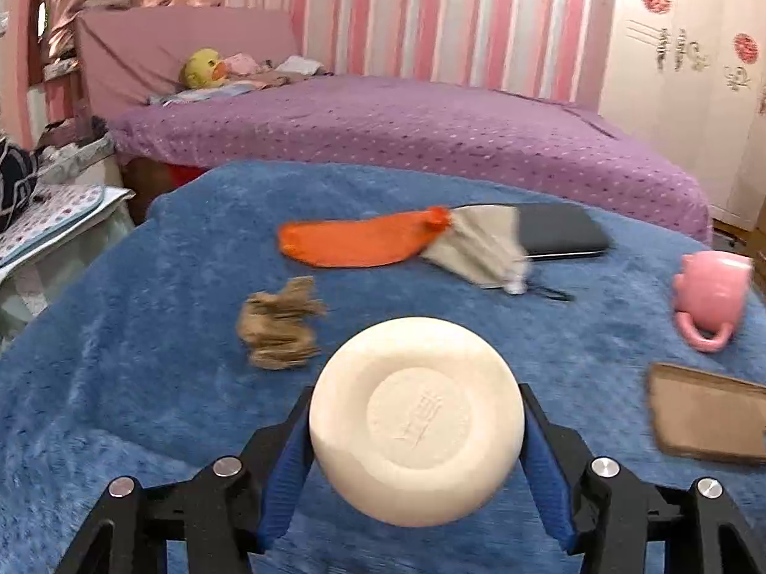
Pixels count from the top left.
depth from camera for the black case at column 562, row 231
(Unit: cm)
35.4 cm
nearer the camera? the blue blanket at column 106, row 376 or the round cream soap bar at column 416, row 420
The round cream soap bar
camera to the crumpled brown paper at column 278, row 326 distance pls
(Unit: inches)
8.4 in
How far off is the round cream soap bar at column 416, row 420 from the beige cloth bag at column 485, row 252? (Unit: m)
0.222 m
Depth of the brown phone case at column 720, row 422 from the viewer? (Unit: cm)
19.2 cm
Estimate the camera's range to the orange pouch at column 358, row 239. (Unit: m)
0.323 m
